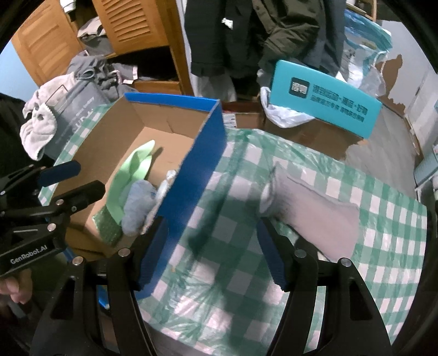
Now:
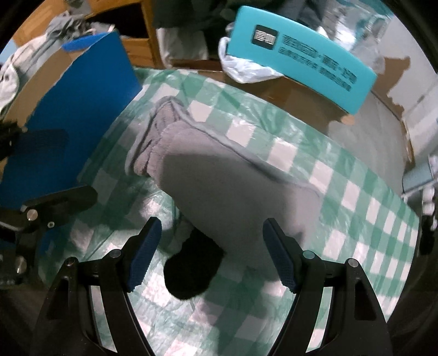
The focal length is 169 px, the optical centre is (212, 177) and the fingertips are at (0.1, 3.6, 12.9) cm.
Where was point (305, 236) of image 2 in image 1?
[352, 238]
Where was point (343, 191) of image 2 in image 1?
[369, 202]
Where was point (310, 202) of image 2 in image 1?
[353, 214]
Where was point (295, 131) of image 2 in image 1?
[339, 170]
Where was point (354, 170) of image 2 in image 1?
[374, 187]
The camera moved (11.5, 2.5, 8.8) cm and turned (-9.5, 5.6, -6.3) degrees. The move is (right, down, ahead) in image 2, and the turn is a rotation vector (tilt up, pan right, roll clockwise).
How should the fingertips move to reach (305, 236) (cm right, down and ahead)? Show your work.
Same point in image 1: (352, 238)
Lens distortion: too large to triangulate
Estimated depth ~ 15.4 cm
Right of the camera ~ 10.0 cm
Down from the camera ~ 6.4 cm
From the fingertips = (right, down, depth) - fingertips = (10.0, 6.4, 15.4) - (0.1, 3.6, 12.9) = (9.9, 2.8, 2.5) cm
Between the fingers? no
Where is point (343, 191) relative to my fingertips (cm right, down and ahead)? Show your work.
Same point in image 1: (369, 202)
Lens distortion: too large to triangulate
Estimated depth ~ 17.4 cm
Right of the camera ~ 17.4 cm
Down from the camera ~ 1.9 cm
From the fingertips = (right, down, depth) - fingertips = (17.4, 1.9, 17.4) - (0.1, 3.6, 12.9) = (17.3, -1.7, 4.5) cm
Between the fingers? no
